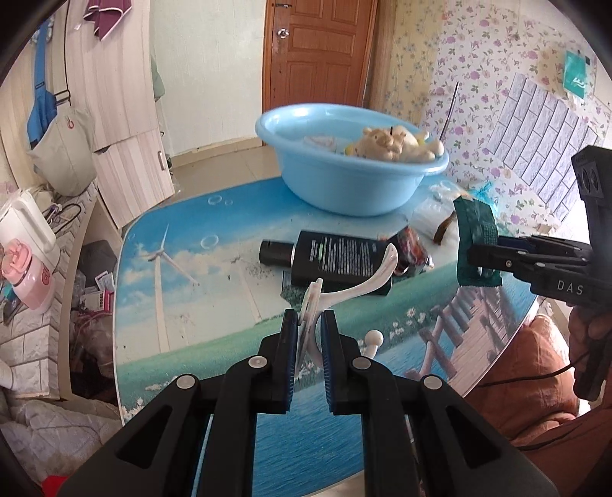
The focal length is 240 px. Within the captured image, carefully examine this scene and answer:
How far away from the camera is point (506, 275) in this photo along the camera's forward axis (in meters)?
0.235

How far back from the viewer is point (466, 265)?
16.0 centimetres

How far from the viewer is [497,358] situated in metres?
0.159

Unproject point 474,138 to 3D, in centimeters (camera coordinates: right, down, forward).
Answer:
(103.6, -73.1, 105.1)

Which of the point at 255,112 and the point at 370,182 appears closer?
the point at 370,182

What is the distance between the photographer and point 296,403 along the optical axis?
0.466 feet

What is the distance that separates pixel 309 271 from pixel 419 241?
12.0 cm

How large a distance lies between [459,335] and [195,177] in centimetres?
149.3

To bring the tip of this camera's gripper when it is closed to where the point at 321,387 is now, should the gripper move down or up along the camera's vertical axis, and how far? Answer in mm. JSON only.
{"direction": "down", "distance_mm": 60}

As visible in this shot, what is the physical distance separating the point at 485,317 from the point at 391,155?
19.8 cm

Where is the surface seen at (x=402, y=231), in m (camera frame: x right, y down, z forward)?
(0.095, -0.024, 0.222)

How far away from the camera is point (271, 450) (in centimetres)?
11.7

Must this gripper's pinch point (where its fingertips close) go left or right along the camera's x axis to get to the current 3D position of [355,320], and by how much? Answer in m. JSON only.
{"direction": "right", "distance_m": 0.040}

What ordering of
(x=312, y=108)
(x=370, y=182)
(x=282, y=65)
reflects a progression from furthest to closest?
(x=282, y=65), (x=312, y=108), (x=370, y=182)

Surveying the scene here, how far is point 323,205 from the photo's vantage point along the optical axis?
268 millimetres

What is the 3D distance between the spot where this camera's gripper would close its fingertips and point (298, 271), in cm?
6.7

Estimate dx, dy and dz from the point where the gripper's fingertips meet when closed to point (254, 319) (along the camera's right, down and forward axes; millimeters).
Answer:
(-44, 17, 55)

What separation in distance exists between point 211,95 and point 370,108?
48.66 inches

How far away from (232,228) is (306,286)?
11.6 centimetres

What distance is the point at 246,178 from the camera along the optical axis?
1.289 metres

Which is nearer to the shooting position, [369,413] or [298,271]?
[369,413]

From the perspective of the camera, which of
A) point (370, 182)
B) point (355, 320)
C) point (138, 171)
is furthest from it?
point (138, 171)

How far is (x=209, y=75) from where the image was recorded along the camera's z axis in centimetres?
103.8

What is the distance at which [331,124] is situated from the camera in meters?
0.349

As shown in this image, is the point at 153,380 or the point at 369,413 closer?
the point at 369,413

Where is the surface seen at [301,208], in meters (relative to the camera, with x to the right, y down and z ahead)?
(-0.007, -0.058, 0.286)

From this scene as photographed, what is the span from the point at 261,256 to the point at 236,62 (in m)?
1.531
